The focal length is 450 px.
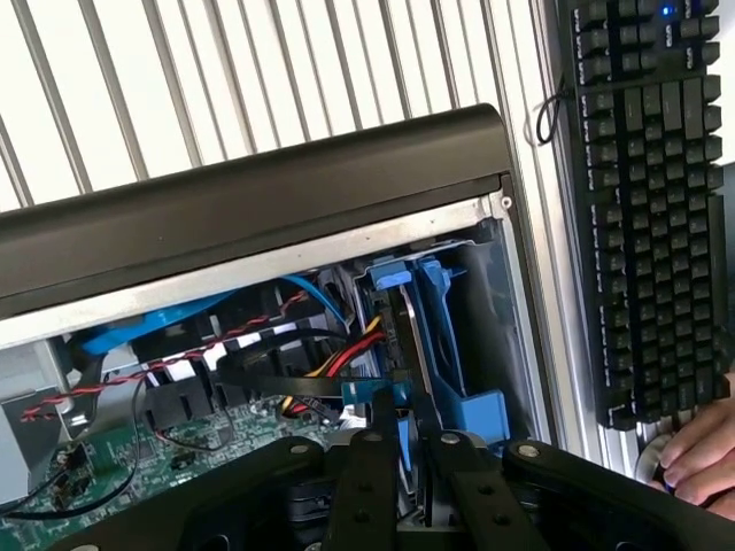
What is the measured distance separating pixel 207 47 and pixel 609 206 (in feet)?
1.080

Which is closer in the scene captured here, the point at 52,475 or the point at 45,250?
the point at 45,250

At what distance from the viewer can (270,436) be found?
351 millimetres

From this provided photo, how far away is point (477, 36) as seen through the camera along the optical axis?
358 mm

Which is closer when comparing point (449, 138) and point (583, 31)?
point (449, 138)

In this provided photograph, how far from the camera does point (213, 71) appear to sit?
32.9 centimetres

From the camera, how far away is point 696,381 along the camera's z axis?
402 mm

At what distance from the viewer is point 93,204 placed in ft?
0.556

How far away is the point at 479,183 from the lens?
0.191 metres

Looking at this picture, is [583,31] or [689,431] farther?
[689,431]

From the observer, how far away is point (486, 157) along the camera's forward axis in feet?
0.620

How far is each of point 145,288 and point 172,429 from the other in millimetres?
203

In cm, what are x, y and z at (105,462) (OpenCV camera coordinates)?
(-19.4, 13.4, 33.0)

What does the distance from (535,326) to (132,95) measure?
31.1 centimetres

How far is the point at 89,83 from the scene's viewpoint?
1.031 ft

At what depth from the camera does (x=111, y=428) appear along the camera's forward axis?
13.21 inches

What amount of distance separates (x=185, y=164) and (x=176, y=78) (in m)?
0.061

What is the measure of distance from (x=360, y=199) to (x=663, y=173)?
0.312m

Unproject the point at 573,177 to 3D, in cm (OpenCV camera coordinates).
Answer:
(17.4, -8.7, 37.8)

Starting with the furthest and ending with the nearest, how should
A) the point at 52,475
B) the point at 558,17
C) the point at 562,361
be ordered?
the point at 562,361, the point at 558,17, the point at 52,475

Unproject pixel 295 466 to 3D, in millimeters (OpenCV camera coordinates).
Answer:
(-15, 40, 97)

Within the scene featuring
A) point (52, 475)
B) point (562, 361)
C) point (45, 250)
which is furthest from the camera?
point (562, 361)

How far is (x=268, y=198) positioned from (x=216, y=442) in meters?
0.241
